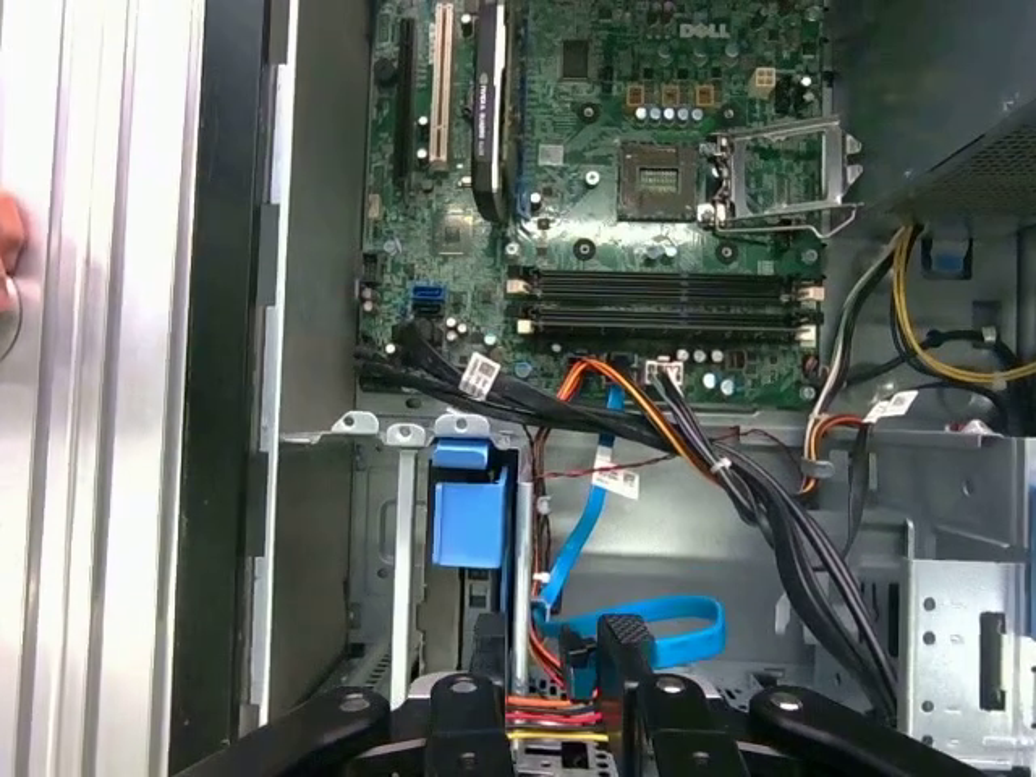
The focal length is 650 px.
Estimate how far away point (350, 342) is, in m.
0.322
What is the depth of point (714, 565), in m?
0.351
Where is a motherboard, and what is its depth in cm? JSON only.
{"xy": [573, 152], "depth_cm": 34.5}
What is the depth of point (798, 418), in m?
0.341
